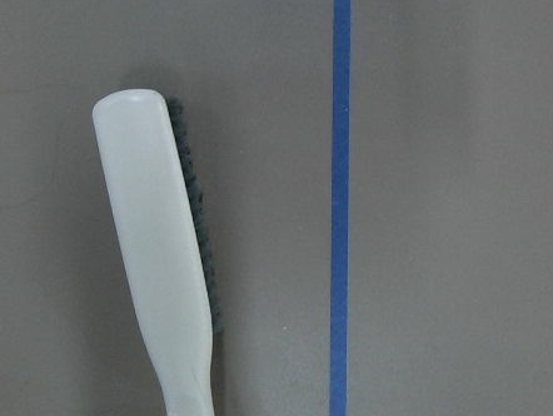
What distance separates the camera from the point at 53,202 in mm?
350

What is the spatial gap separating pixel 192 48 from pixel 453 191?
174 millimetres

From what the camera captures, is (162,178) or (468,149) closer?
(162,178)

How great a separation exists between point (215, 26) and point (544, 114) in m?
0.20

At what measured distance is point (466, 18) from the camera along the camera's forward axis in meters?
0.33

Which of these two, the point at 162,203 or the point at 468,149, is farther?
the point at 468,149

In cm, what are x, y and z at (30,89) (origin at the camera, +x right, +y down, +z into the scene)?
(-14.6, -7.0, 34.6)

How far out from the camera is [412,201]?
338mm

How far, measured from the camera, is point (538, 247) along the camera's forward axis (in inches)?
13.23

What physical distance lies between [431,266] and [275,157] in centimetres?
11.2

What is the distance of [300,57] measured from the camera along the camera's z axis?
1.103 ft

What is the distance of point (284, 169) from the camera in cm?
34.1

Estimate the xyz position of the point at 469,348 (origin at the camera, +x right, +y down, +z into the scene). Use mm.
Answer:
(115, 84, 342)

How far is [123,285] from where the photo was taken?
0.35 m

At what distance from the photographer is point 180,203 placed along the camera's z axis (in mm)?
307

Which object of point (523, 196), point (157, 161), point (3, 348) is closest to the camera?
point (157, 161)

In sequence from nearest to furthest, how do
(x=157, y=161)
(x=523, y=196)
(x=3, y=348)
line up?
(x=157, y=161) < (x=523, y=196) < (x=3, y=348)

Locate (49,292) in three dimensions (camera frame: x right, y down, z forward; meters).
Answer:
(-0.137, 0.051, 0.354)

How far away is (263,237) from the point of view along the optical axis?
0.34 m

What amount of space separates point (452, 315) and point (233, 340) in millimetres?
131

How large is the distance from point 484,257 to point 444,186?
0.05 meters

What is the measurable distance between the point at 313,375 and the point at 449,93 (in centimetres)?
18.5
